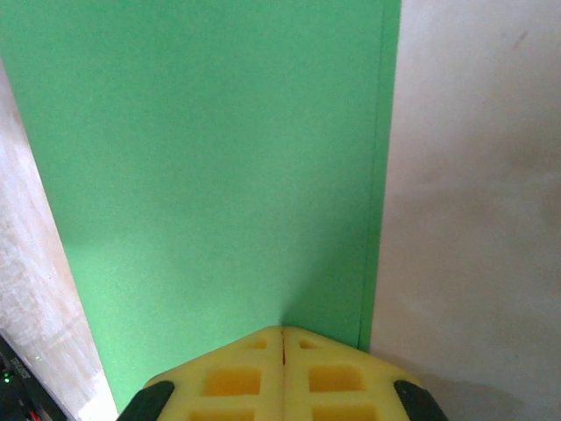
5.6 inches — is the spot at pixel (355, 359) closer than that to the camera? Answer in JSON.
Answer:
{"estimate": true}
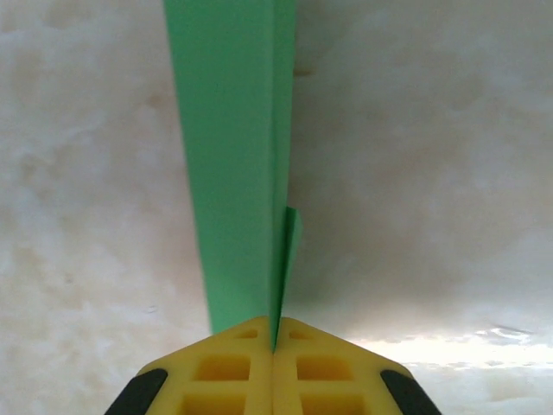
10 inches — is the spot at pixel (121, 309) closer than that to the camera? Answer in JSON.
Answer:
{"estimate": true}
